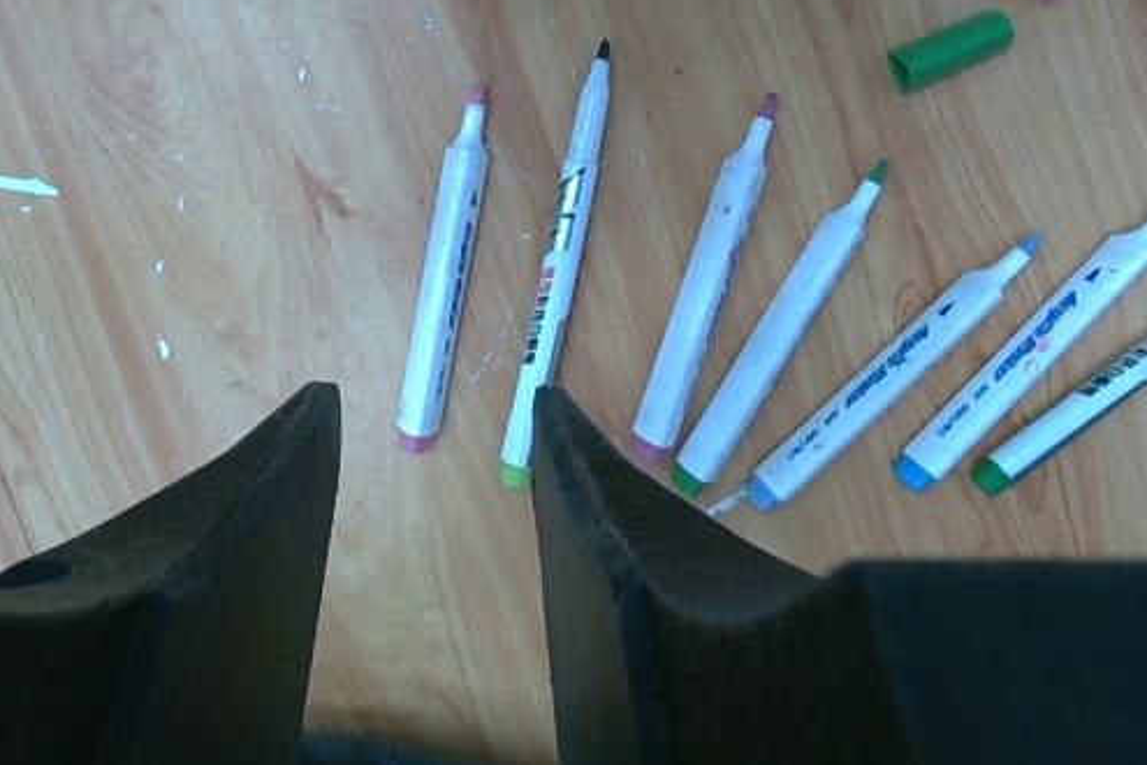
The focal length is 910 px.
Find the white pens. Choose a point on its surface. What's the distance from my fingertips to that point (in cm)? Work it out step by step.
Where the fingertips would meet: at (433, 409), depth ≈ 14.9 cm
White pens: at (712, 279), depth ≈ 26.0 cm
Ahead = object depth - fingertip depth = 26.0 - 14.9 = 11.1 cm
Right of the fingertips ≈ 7.5 cm
Down from the fingertips ≈ -2.3 cm
Total distance = √(ahead² + right² + down²) = √(11.1² + 7.5² + (-2.3)²) = 13.6 cm
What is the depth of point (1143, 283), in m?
0.261
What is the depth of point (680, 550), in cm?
8.1
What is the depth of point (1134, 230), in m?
0.259
